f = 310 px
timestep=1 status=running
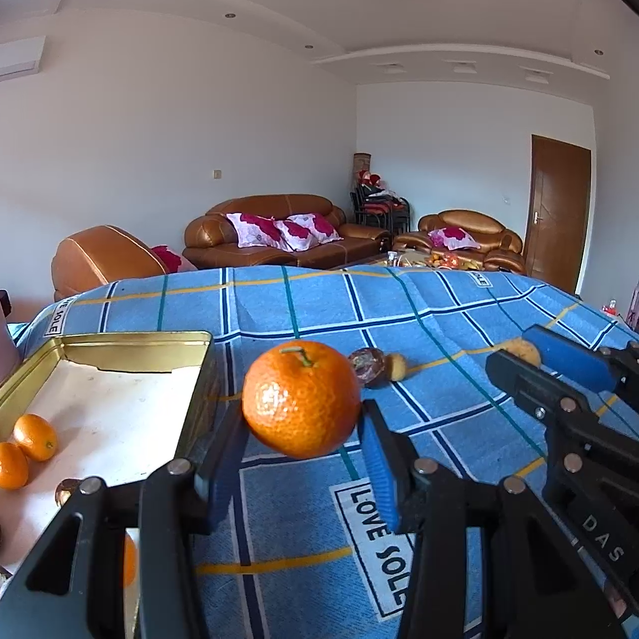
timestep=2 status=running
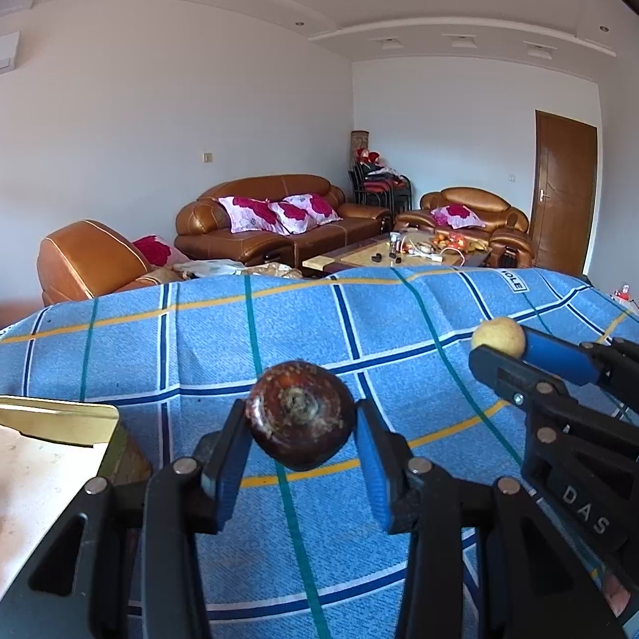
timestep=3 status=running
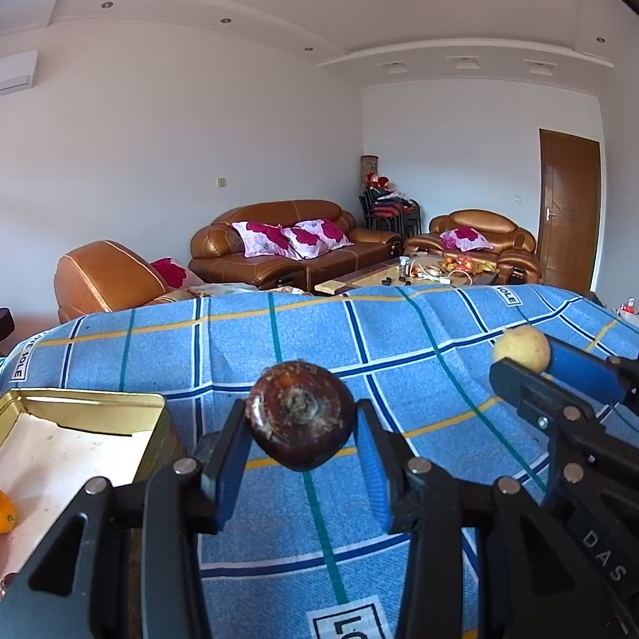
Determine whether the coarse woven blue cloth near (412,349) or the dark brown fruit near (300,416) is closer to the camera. dark brown fruit
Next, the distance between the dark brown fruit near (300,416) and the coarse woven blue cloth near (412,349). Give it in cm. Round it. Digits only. 22
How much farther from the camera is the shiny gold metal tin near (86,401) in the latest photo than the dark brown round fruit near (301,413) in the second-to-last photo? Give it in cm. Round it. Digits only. 10
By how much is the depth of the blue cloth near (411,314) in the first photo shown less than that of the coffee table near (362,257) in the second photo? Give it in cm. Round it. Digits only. 124
